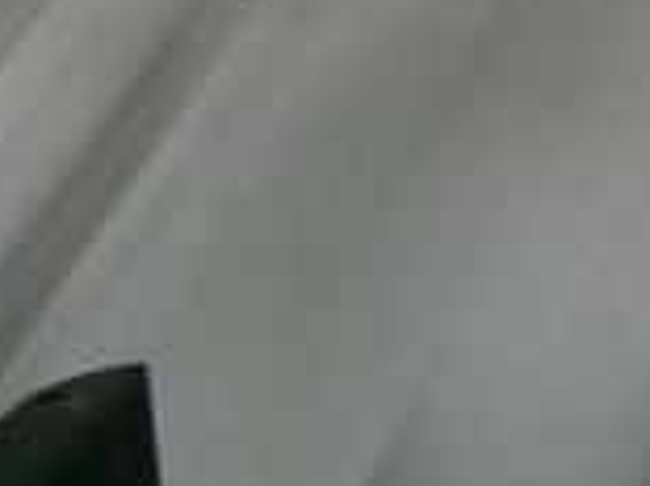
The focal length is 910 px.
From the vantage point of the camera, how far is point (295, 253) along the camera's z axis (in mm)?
155

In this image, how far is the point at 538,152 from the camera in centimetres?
15.4

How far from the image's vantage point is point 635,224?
0.14 metres

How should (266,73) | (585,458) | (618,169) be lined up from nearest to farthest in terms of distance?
1. (585,458)
2. (618,169)
3. (266,73)

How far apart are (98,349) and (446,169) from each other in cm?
6.5

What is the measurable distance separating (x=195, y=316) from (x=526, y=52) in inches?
2.92

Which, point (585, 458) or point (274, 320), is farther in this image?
point (274, 320)

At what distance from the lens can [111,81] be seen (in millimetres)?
181

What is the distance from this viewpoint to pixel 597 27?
0.535ft

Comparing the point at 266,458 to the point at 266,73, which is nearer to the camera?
the point at 266,458

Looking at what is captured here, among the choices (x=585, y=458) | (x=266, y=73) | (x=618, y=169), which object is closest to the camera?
(x=585, y=458)

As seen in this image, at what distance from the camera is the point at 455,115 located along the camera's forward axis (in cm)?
16.1

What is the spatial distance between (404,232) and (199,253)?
0.04 metres

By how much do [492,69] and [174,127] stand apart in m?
0.06

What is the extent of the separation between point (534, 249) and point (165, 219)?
2.52 inches

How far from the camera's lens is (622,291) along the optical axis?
13.9 centimetres

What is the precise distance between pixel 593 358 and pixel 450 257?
0.094 feet

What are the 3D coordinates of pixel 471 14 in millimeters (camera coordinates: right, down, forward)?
(27, -42, 170)

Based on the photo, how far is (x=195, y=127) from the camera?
172 mm

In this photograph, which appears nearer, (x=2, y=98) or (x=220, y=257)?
(x=220, y=257)

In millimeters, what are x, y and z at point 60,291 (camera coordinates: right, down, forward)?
(-44, 9, 162)

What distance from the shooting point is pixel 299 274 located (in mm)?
153

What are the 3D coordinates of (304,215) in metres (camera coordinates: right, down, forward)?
(-0.003, -0.004, 0.158)
